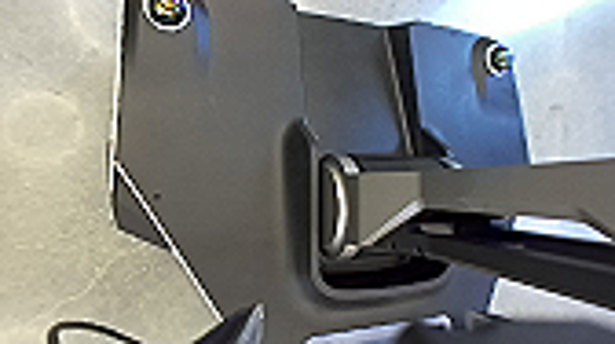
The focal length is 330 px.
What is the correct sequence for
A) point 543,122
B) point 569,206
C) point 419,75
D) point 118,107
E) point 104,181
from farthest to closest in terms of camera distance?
1. point 543,122
2. point 104,181
3. point 419,75
4. point 118,107
5. point 569,206

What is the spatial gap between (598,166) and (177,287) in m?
0.700

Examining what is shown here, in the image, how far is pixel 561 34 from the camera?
110.4 cm

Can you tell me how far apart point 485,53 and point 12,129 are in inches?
33.86

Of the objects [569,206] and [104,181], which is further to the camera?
[104,181]

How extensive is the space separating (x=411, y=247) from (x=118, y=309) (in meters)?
0.609

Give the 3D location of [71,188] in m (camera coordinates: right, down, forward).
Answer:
(-0.450, 0.031, 0.633)

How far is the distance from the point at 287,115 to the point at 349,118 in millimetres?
117

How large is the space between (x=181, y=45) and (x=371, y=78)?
29.3 centimetres

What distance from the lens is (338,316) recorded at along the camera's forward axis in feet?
1.354

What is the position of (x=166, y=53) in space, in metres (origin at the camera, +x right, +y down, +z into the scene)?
(-0.170, -0.144, 0.401)

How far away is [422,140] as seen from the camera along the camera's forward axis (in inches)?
20.35

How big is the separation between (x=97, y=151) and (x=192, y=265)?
0.422 meters

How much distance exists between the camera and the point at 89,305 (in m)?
0.635

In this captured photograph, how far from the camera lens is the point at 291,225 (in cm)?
40.5

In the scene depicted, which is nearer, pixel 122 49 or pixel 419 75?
pixel 122 49

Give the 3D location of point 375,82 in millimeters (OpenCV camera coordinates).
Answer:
(111, -147, 544)

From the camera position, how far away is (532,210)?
209mm

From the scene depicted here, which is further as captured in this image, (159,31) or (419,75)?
(419,75)

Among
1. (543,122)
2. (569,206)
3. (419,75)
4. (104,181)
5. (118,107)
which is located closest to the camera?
(569,206)

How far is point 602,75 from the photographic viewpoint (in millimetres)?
1166

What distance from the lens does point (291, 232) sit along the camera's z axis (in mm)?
404

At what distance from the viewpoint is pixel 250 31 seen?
1.449 ft
